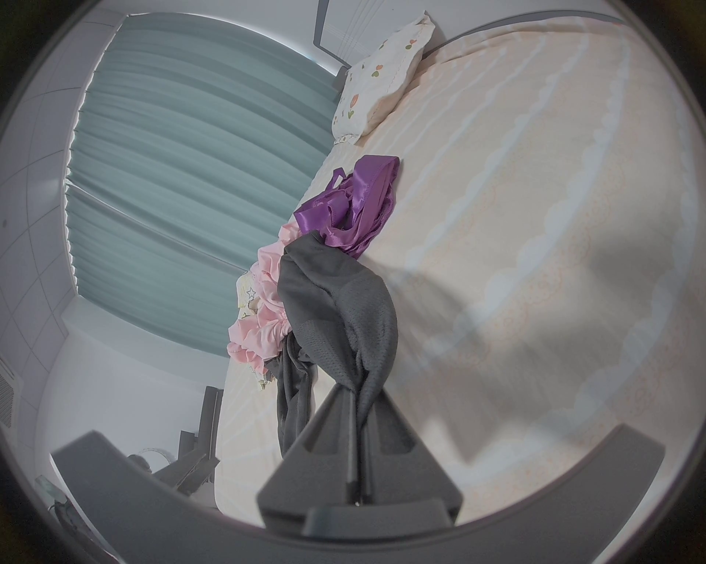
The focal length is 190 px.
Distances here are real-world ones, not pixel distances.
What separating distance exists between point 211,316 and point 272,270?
2.157 m

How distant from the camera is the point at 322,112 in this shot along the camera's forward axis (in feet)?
3.486

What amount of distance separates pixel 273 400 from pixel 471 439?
0.335 metres

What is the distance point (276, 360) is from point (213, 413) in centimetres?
257.9

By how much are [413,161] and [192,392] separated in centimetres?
315.4

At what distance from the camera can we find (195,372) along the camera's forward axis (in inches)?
74.98

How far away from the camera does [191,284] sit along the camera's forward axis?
61.81 inches

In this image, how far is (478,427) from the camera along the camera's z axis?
0.075 metres

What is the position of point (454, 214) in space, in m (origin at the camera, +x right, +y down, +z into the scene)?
(0.087, -0.057, 0.144)

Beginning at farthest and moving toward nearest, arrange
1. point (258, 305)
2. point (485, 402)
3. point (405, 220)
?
point (258, 305), point (405, 220), point (485, 402)

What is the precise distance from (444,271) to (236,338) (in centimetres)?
35.2

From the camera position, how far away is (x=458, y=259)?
0.421 feet

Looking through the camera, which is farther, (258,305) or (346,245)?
(258,305)

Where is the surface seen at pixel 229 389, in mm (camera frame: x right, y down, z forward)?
(-629, 544, 795)

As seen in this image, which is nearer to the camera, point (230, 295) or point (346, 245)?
point (346, 245)

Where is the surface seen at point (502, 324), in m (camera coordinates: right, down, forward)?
(0.085, 0.024, 0.089)

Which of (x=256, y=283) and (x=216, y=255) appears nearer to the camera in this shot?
(x=256, y=283)

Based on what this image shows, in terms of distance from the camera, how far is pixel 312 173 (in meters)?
1.302

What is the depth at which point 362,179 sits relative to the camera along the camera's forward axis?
220 mm

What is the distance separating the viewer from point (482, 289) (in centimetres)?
10.7

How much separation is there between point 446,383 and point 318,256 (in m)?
0.181

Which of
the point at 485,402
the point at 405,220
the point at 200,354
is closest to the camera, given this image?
the point at 485,402

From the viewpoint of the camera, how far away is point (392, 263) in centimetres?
18.6
